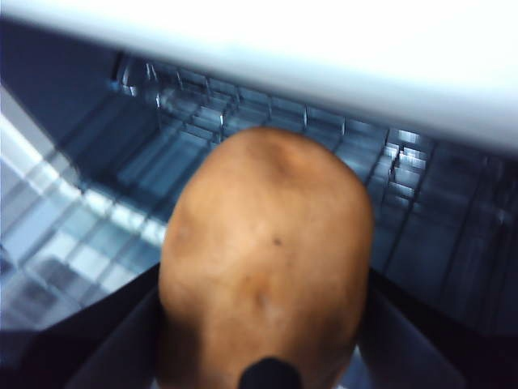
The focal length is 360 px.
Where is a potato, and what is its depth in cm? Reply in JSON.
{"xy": [267, 267], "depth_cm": 8.3}
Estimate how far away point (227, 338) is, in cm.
8.4
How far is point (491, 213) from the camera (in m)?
0.244
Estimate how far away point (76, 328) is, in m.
0.080
